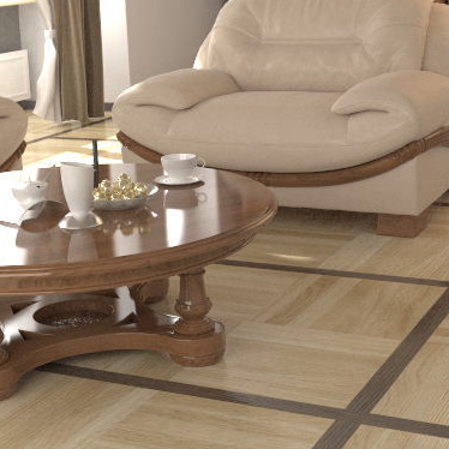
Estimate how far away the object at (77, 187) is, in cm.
272.7
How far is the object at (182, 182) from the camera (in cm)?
317.6
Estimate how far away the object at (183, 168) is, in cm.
316.8
